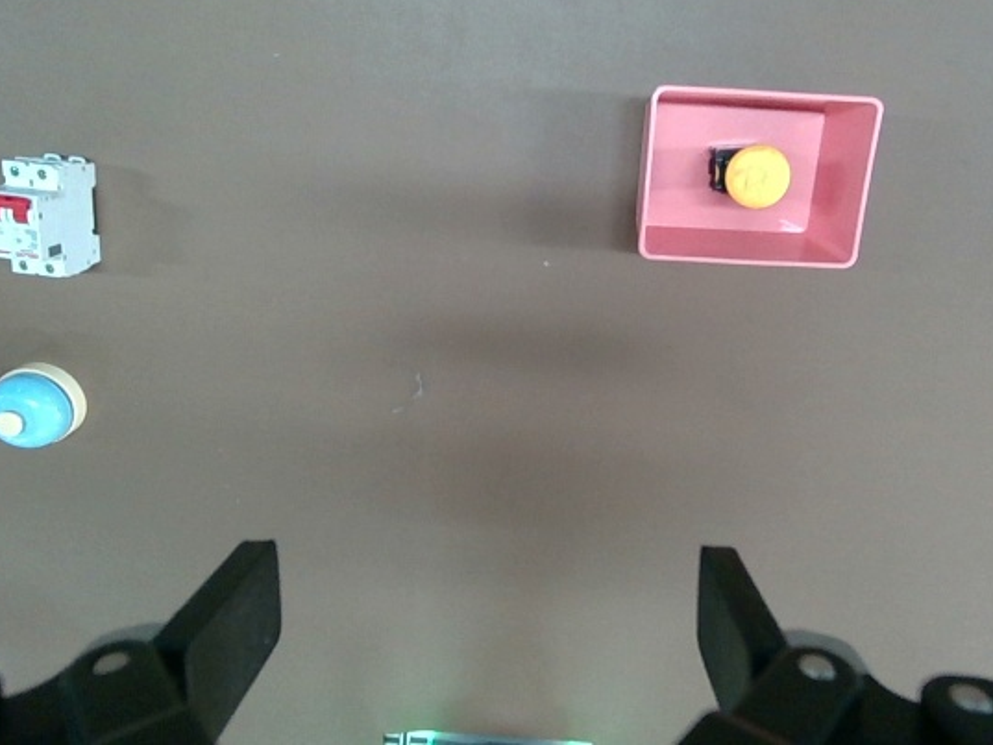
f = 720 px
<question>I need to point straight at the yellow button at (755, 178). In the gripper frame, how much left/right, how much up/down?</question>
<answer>You'd move 14.4 cm to the right and 10.4 cm up.</answer>
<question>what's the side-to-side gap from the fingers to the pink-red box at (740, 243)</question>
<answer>Maybe 15.4 cm to the right.</answer>
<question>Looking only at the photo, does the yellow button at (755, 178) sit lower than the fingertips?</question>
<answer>No.</answer>
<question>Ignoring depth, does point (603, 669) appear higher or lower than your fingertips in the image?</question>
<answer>Point (603, 669) is lower in the image.</answer>
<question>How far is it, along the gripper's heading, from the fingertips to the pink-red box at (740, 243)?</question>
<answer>Around 34.9 cm forward.</answer>
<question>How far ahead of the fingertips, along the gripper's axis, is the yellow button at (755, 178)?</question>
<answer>Estimated 28.8 cm.</answer>
